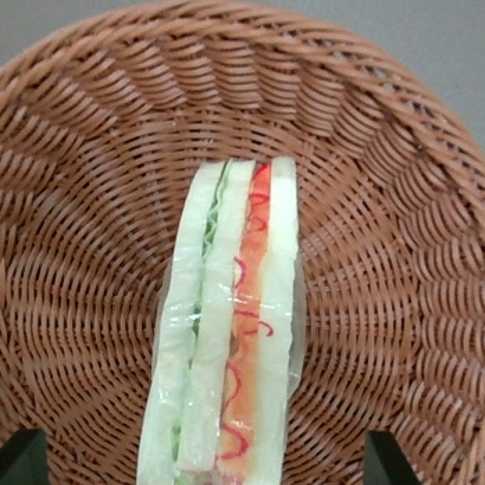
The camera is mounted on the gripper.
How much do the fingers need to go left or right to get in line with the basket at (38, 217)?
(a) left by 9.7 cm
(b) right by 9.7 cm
a
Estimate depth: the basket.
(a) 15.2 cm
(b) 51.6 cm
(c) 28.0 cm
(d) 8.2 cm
c
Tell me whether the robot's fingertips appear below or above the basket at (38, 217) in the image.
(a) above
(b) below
b
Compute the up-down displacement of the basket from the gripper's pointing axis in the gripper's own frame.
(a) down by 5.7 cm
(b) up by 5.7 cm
b
